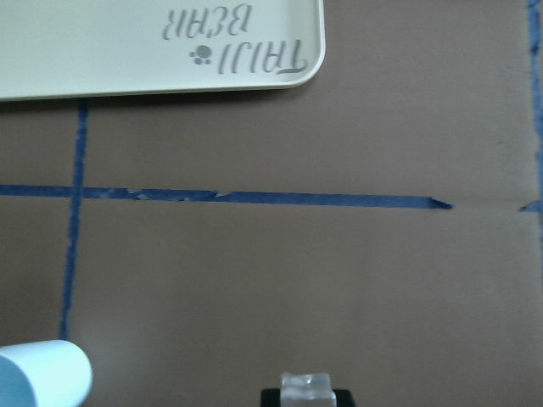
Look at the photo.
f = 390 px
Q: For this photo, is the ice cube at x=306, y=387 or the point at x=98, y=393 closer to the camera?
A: the ice cube at x=306, y=387
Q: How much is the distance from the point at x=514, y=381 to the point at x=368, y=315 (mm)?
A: 119 millimetres
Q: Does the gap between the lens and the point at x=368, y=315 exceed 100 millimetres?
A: yes
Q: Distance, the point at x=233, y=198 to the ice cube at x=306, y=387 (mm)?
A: 199 millimetres
